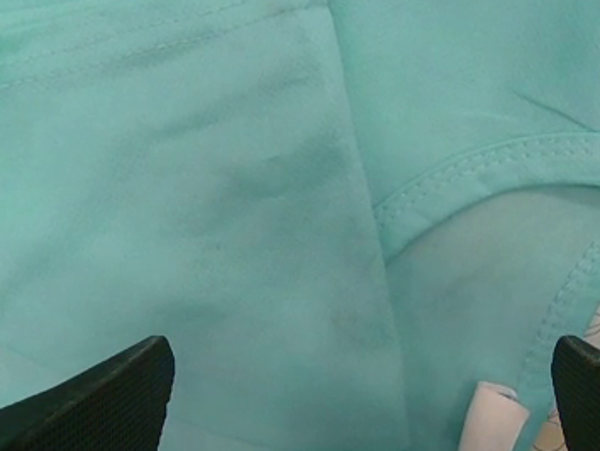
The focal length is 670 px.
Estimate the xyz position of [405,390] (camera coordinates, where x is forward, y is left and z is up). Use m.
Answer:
(0.200, -0.032, -0.051)

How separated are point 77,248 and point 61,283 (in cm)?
1.2

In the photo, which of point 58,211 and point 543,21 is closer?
point 543,21

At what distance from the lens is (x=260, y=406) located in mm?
205

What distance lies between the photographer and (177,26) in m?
0.20

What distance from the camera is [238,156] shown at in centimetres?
19.7

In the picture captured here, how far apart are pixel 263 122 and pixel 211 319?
0.200 feet

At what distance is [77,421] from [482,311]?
0.414ft

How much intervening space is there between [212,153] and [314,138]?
30mm

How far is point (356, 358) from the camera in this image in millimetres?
200

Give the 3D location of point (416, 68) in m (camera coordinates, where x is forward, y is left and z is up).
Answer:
(0.189, -0.033, 0.044)

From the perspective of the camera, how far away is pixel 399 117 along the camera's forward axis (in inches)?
7.51

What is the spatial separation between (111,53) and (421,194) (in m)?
0.10

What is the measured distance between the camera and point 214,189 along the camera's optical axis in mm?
200

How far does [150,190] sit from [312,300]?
0.06 meters

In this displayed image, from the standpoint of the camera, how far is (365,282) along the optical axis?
7.73 inches

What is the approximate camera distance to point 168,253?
0.669 ft

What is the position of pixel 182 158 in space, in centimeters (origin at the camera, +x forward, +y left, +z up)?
(20.0, 3.4, 1.9)

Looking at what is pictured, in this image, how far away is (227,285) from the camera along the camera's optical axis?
0.665 ft
